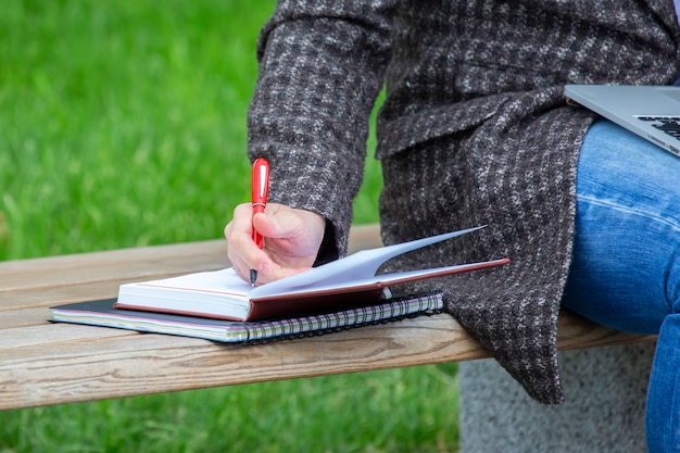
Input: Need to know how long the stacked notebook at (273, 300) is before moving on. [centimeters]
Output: 41.2 cm
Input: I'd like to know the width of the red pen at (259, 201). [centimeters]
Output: 1.3 cm
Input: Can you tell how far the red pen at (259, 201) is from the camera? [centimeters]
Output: 158.4 cm
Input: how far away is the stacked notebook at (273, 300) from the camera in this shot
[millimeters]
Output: 1497 mm
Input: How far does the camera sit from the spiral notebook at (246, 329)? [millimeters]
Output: 1523 mm
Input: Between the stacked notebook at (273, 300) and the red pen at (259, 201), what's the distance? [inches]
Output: 4.9 in
